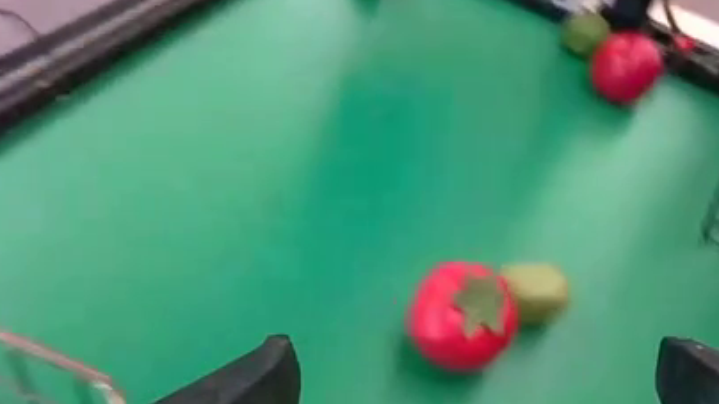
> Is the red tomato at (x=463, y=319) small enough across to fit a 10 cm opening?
yes
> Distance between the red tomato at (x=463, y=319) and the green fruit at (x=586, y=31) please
47 cm
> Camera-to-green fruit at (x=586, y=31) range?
66 cm
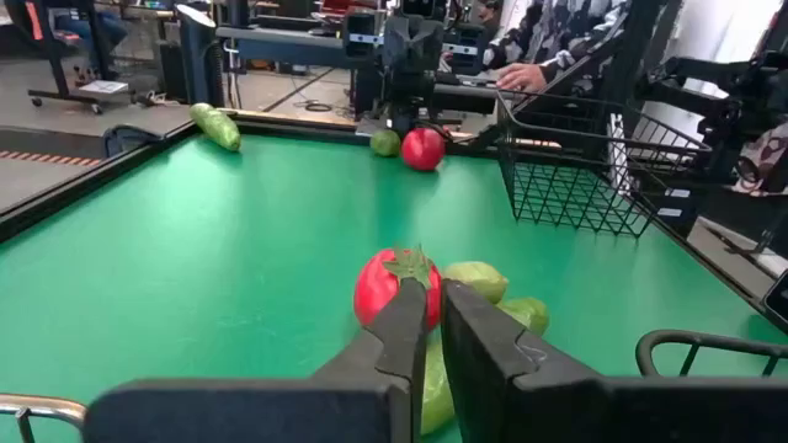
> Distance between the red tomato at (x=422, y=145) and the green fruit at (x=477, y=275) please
36 cm
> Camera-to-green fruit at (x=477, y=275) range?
32 cm
